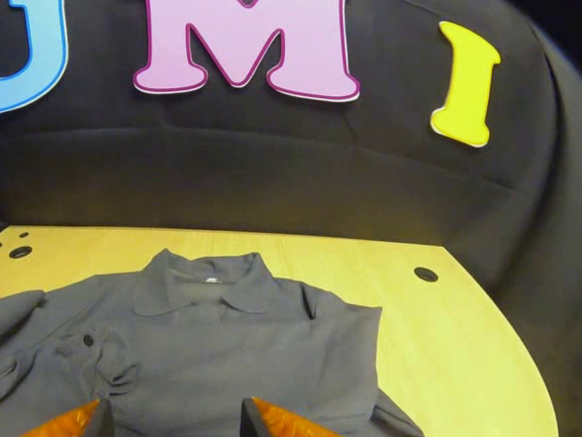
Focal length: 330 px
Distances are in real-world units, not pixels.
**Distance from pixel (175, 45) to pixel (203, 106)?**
12.6 cm

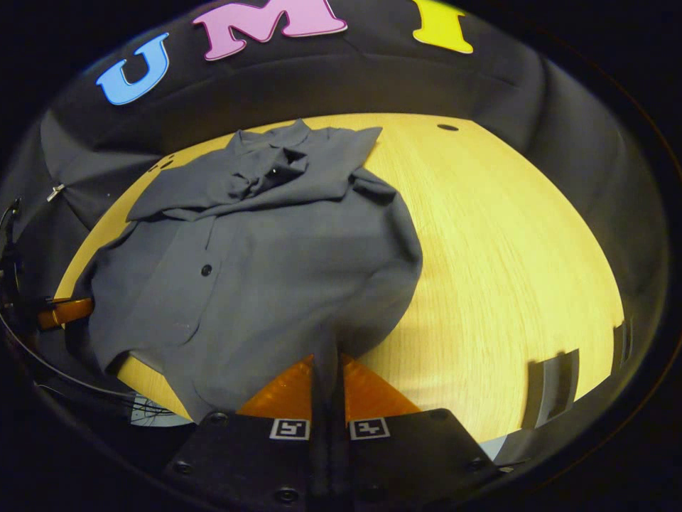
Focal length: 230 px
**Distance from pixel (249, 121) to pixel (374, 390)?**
77.1 cm

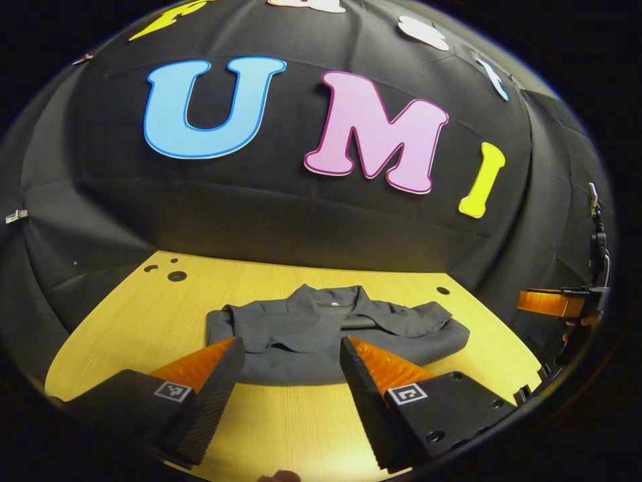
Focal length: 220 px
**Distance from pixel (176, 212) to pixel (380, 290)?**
62.6 cm

